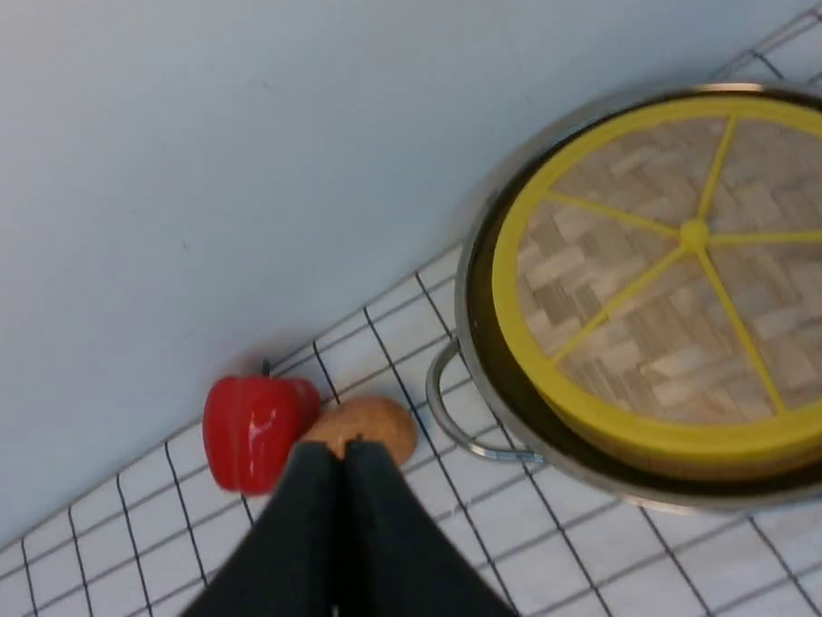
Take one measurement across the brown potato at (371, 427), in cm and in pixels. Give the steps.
Actual size ≈ 6.5 cm
Edge pixels: (317, 420), (416, 434)
Apparent size = √((416 - 317)² + (434 - 420)²) = 100 px
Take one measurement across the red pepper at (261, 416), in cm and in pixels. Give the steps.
Actual size ≈ 8.5 cm
Edge pixels: (253, 496), (266, 374)
Apparent size = √((266 - 253)² + (496 - 374)²) = 123 px
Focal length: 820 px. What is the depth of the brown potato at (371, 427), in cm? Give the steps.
Depth = focal length × actual size / apparent size = 820 × 6.5 / 100 = 53.3 cm
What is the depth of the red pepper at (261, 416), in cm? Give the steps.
Depth = focal length × actual size / apparent size = 820 × 8.5 / 123 = 56.7 cm
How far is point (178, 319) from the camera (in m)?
0.542
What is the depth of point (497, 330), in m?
0.495
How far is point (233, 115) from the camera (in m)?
0.419
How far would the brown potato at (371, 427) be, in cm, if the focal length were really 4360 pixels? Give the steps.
Depth = focal length × actual size / apparent size = 4360 × 6.5 / 100 = 283.4 cm
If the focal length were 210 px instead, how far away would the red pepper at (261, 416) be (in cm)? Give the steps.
Depth = focal length × actual size / apparent size = 210 × 8.5 / 123 = 14.5 cm
